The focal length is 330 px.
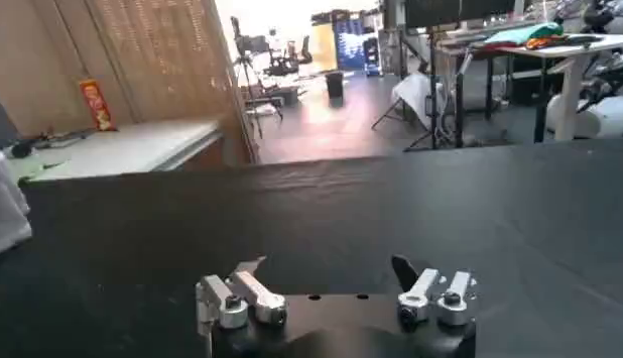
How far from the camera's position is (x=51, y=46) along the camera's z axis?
1474mm

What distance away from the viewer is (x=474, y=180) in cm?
47.7

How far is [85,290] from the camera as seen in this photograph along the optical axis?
0.41m

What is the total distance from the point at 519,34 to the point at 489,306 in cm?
177.5

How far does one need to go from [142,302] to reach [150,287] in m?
0.02

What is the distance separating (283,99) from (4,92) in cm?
424.6

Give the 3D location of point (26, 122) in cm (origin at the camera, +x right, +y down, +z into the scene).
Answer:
(-134.9, -26.7, 156.0)

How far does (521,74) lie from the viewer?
11.495ft

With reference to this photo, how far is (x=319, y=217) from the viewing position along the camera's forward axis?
463 mm

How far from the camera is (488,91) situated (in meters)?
3.20

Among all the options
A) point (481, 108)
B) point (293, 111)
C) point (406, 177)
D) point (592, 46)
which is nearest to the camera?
point (406, 177)

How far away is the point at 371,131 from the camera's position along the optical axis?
11.256 ft

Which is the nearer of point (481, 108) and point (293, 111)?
point (481, 108)

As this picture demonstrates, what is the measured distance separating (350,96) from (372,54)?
1780 mm

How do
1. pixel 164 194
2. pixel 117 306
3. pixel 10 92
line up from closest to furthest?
pixel 117 306 → pixel 164 194 → pixel 10 92

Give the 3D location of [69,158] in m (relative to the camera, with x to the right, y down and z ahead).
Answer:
(-0.787, -0.065, 1.066)

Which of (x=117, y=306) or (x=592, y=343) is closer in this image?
(x=592, y=343)

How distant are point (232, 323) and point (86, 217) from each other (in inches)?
24.53

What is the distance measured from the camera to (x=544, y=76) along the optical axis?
2.01 meters

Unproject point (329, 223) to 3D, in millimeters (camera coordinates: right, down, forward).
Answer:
(24, 60, 444)

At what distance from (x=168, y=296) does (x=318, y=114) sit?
425.2 cm

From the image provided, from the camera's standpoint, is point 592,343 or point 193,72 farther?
point 193,72

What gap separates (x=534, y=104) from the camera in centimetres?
333.2
